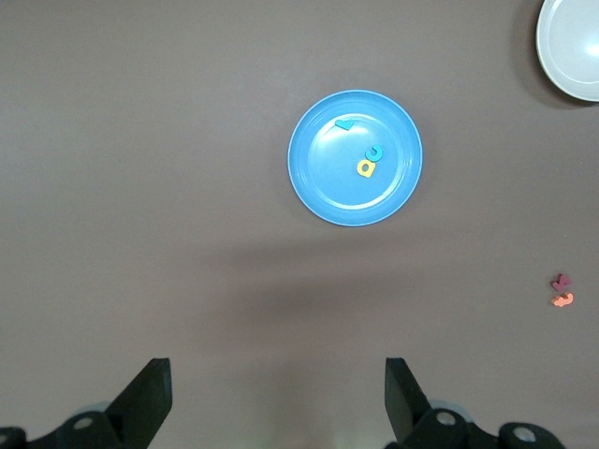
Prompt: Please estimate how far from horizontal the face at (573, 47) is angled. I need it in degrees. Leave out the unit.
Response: 1

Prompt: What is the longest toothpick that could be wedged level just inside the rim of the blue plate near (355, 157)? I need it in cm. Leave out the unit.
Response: 19

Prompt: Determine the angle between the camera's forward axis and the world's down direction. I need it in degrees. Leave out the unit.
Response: 10

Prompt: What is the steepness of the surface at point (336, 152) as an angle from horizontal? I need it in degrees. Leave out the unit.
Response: 1

